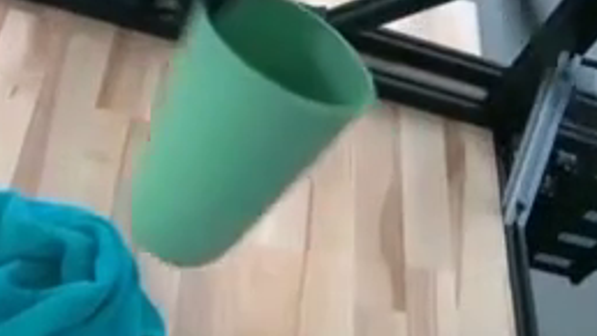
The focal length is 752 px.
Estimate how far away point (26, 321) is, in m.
0.43
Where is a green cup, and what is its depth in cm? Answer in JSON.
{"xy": [235, 124], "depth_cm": 30.6}
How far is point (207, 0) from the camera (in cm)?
30.4
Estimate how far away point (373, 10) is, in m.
0.62
